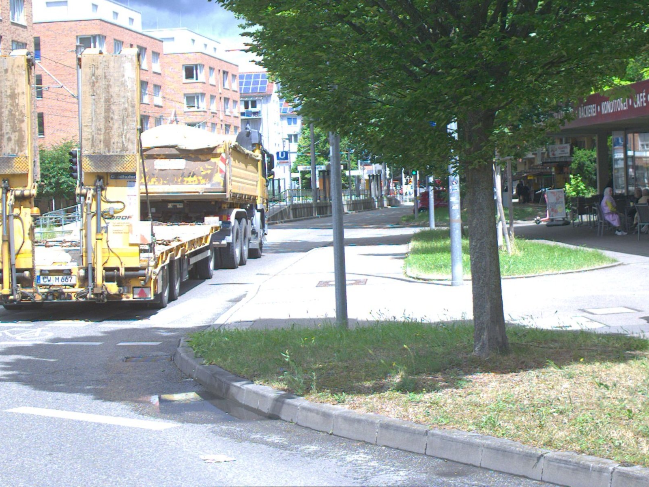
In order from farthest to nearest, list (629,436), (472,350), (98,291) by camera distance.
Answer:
(98,291), (472,350), (629,436)

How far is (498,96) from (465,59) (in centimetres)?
50

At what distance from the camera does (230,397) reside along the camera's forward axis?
37.1 ft

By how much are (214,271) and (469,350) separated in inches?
565

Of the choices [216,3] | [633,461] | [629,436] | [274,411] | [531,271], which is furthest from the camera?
[531,271]

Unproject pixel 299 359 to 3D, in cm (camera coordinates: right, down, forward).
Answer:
(-22, 100, 1205)

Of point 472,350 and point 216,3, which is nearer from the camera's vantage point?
point 216,3

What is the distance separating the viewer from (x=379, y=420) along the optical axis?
9142 mm

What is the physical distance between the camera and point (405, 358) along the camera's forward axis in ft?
38.8

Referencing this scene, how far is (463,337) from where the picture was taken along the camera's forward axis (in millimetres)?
13882

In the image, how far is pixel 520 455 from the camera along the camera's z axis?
306 inches

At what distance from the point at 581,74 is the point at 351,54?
1.87m

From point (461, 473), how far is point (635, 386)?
7.48 ft

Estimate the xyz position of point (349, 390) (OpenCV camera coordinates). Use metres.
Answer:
(0.18, 1.08, 10.29)

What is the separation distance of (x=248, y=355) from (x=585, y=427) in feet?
15.4

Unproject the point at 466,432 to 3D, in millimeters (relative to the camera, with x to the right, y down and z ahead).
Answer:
(865, 1146, 8489)

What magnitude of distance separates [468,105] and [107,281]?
28.2 ft

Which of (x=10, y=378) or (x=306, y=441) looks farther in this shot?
(x=10, y=378)

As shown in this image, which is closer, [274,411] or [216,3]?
[274,411]

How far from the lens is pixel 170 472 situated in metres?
8.36

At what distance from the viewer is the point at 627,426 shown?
844 cm

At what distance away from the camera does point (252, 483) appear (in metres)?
8.00

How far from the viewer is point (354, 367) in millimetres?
11414
